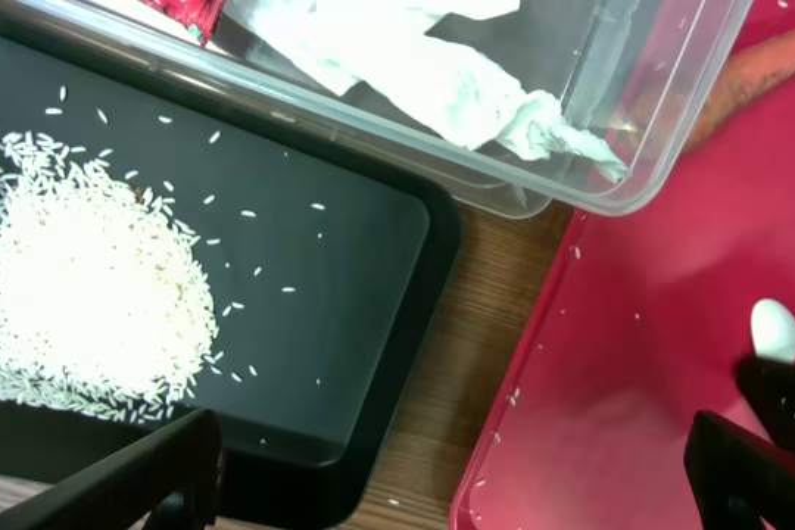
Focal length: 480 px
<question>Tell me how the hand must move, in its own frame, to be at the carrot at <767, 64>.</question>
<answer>Right by 160 millimeters, then up by 59 millimeters, then forward by 196 millimeters</answer>
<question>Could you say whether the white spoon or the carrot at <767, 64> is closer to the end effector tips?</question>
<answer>The carrot</answer>
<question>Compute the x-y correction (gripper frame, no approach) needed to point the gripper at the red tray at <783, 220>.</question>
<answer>Right by 202 millimeters, then down by 31 millimeters</answer>
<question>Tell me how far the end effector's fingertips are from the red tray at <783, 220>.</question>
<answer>About 291 millimeters</answer>
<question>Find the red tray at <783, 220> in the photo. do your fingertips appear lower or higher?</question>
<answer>Lower</answer>
